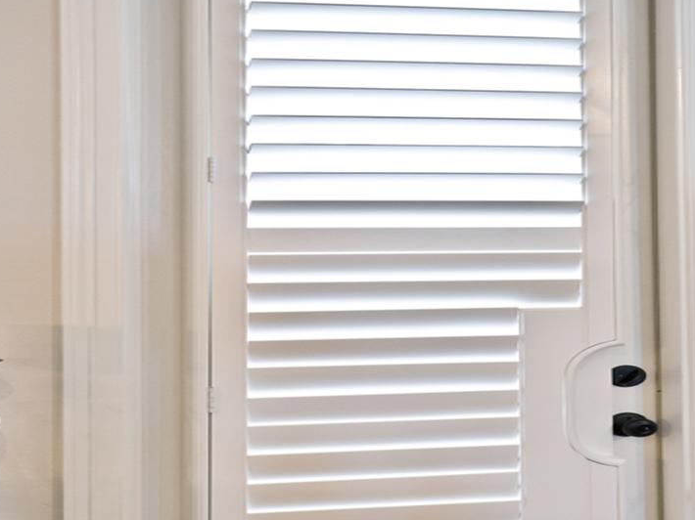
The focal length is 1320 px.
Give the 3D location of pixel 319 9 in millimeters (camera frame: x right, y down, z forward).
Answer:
(-62, -550, 2900)

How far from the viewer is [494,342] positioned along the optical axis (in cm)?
297

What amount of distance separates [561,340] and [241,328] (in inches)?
28.9

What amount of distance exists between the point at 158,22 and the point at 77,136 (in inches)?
13.7

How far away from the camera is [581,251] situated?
3.03 m

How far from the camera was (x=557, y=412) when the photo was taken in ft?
9.84

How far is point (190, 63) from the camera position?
2.86 meters

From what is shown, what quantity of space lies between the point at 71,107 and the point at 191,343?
0.56 meters

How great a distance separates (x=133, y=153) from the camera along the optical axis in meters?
2.78

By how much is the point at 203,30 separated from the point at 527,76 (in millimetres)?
738

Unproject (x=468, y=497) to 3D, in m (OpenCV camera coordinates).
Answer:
(0.27, 0.53, 2.96)

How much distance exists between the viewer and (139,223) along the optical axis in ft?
9.17

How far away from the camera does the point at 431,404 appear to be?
2.94m

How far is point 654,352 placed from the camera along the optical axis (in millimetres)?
3109

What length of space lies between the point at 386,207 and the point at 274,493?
0.68 metres

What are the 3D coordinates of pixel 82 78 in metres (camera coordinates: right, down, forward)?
(-0.55, -0.38, 2.72)

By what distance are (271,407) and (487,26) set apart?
983mm

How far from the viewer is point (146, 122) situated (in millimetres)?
2866
